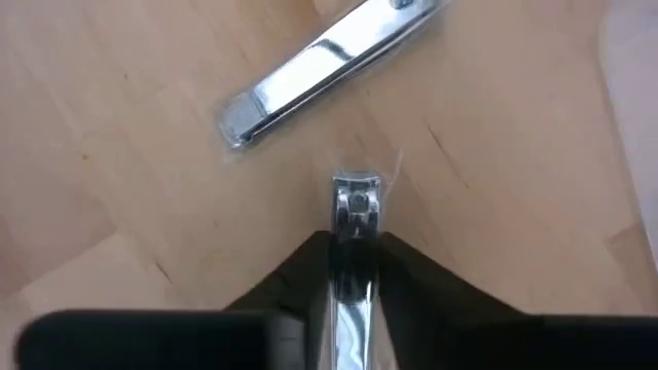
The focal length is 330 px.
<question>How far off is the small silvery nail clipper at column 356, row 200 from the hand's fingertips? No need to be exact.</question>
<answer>About 0.02 m.</answer>
